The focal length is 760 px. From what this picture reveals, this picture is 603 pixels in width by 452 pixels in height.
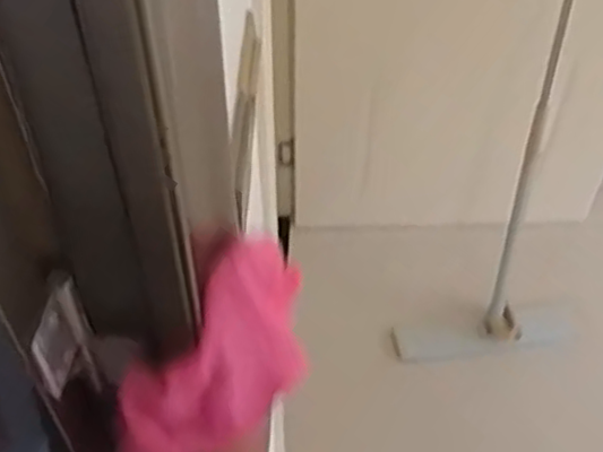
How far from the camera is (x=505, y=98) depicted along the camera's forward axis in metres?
1.592

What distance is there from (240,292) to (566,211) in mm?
1768

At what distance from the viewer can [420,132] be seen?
5.652 feet

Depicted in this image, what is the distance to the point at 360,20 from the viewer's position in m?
1.601

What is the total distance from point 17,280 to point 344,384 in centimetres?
161.3

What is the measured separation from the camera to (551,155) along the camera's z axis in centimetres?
185.3

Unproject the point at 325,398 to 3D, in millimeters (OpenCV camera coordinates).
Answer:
(55, 420, 1923)

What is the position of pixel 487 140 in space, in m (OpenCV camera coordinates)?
(0.399, -0.189, 1.667)

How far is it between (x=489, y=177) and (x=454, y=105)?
0.181 metres

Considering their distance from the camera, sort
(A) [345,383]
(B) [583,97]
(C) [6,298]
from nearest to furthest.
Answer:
(C) [6,298], (B) [583,97], (A) [345,383]

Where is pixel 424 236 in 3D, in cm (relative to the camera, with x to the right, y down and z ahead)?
(29.0, 2.1, 183.6)

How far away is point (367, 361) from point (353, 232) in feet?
1.027

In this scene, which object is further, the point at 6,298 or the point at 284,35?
the point at 284,35

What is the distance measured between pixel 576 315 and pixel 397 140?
554mm

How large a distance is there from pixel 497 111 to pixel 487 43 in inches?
6.14

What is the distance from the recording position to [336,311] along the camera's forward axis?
194.1 centimetres

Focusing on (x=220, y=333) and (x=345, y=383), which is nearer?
(x=220, y=333)

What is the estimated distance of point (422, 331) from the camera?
184.7cm

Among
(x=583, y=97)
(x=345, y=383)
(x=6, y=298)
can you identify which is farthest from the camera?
(x=345, y=383)

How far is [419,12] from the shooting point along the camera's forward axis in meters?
1.547

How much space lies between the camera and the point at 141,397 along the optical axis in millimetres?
385

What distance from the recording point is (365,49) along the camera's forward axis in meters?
1.646
